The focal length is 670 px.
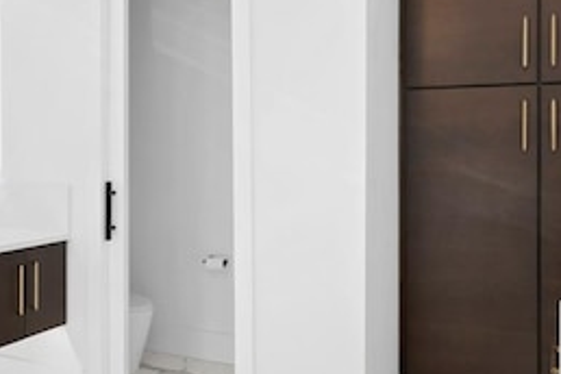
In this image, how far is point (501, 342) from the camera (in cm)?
294

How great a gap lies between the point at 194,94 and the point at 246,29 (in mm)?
1298

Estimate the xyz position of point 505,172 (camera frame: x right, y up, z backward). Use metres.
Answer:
(0.93, 0.07, -2.90)

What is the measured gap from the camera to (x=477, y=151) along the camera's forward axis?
2936 mm

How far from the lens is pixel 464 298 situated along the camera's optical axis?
299 centimetres

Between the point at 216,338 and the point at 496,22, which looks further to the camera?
the point at 216,338

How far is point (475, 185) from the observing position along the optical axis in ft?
9.68

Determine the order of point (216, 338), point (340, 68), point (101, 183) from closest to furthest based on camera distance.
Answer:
point (340, 68) → point (101, 183) → point (216, 338)

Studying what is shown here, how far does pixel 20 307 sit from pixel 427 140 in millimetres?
1935

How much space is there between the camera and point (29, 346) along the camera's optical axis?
10.7 feet

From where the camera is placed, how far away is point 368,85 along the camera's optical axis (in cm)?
253

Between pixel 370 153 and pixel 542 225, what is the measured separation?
822 millimetres

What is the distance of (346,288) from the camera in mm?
2590

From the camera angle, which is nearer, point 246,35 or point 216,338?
point 246,35

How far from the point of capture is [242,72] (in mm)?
2701

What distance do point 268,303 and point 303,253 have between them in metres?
0.26

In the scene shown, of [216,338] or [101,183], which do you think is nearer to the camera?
[101,183]

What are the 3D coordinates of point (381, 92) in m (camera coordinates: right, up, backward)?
(0.40, 0.39, -2.74)

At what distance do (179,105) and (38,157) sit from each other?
1047mm

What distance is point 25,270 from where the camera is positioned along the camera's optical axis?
2898 millimetres

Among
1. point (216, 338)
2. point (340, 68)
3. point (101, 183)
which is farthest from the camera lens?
point (216, 338)

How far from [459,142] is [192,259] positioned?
180cm

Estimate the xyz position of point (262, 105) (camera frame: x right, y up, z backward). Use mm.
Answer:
(-81, 332, -2688)
